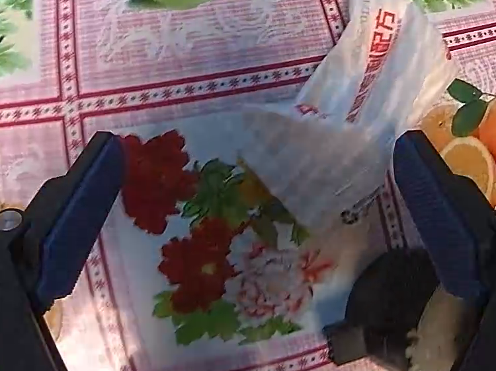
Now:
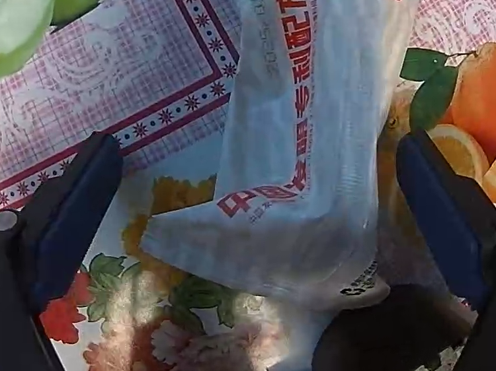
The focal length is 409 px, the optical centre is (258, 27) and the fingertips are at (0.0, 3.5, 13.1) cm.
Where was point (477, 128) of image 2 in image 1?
[494, 148]
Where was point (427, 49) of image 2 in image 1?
[470, 83]
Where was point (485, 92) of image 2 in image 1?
out of view
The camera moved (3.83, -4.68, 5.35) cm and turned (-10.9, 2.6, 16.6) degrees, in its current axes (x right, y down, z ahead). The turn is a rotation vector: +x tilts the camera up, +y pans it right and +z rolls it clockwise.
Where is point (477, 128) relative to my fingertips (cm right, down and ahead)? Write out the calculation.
In image 1: (494, 148)
Lens distortion: noticeable, but triangulation still works here
Without the rotation = (494, 148) rotated by (10.9, -2.6, -16.6) degrees = (478, 1)
Disparity in y = 1 - 128 = -127 px
Pixels from centre = 1 - 27 = -26 px
Depth = (focal length × move down - pixels from centre × move ahead) / disparity = (409 × (-4.68) - (-26) × 5.35) / (-127) = (-1914.12 - (-139.1)) / (-127) = -1775.02 / (-127) = 14.0 cm
Right of the camera ≈ 8.7 cm
Down from the camera ≈ 4.0 cm
Offset = (right, down, depth) - fingertips = (8.7, 4.0, 14.0) - (0.0, 3.5, 13.1) = (8.7, 0.5, 0.9) cm
Between the fingers? no
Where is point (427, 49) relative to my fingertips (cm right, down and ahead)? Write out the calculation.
In image 1: (470, 83)
Lens distortion: noticeable, but triangulation still works here
Without the rotation = (470, 83) rotated by (10.9, -2.6, -16.6) degrees = (444, -54)
Disparity in y = -54 - 49 = -103 px
Pixels from centre = -54 - 27 = -81 px
Depth = (focal length × move down - pixels from centre × move ahead) / disparity = (409 × (-4.68) - (-81) × 5.35) / (-103) = (-1914.12 - (-433.35)) / (-103) = -1480.77 / (-103) = 14.4 cm
Right of the camera ≈ 6.4 cm
Down from the camera ≈ 0.8 cm
Offset = (right, down, depth) - fingertips = (6.4, 0.8, 14.4) - (0.0, 3.5, 13.1) = (6.4, -2.7, 1.3) cm
Between the fingers? no
